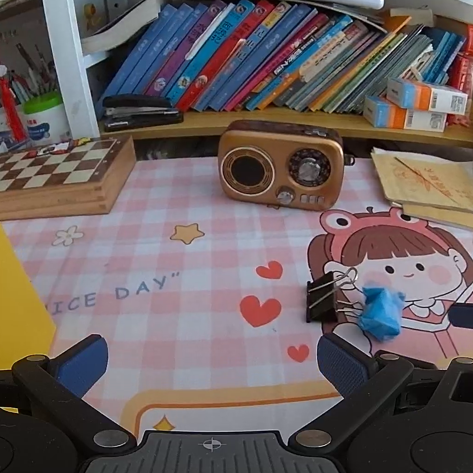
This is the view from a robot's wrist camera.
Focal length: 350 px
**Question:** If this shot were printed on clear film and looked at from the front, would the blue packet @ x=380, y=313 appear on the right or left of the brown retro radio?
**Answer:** Right.

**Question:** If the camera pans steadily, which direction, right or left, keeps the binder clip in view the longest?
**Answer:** Right.

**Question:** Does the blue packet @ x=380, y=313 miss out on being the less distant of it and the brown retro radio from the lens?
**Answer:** No.

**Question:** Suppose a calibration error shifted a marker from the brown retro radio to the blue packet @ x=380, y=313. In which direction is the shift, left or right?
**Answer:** Right.

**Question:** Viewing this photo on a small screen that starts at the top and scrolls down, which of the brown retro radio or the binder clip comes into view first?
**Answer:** The brown retro radio.

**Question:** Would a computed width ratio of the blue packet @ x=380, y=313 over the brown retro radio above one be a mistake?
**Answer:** Yes.

